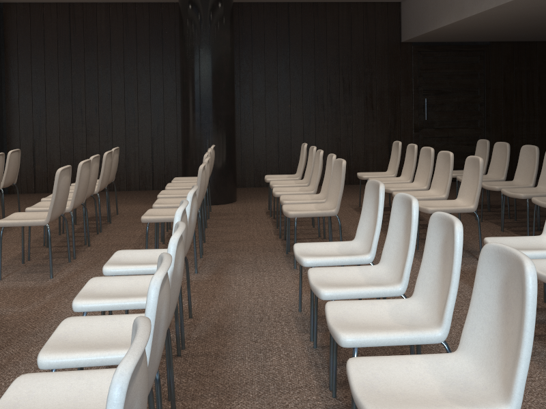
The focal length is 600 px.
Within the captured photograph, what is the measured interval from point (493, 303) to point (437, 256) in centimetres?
62

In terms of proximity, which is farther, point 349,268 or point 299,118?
point 299,118

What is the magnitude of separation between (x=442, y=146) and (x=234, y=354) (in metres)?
7.87

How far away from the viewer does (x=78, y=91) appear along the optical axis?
979 cm

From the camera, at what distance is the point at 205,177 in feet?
17.1

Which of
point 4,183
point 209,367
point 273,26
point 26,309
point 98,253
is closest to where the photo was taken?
point 209,367

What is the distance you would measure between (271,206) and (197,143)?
53.8 inches

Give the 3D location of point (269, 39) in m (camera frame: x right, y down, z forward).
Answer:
(-0.07, -2.80, 9.88)

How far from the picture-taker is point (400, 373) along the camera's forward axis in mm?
2134

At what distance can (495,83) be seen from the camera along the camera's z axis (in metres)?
10.3

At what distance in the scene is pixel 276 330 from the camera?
3813mm

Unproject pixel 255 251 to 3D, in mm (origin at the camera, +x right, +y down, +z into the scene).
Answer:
(-166, 436, 5825)

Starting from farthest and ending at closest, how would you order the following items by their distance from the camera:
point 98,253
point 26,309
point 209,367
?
1. point 98,253
2. point 26,309
3. point 209,367

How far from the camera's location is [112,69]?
977cm

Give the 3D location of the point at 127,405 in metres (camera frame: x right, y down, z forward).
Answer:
(-0.28, 0.39, 1.23)

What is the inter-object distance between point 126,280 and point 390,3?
26.9ft

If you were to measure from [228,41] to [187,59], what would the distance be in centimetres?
65

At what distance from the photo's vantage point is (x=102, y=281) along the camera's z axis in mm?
3253

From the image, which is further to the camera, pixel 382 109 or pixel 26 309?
pixel 382 109

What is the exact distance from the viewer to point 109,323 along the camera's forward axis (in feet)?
8.69

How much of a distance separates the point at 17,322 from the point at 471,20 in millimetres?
6350

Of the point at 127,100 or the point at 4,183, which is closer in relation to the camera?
the point at 4,183

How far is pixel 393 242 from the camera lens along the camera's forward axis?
3.36 metres
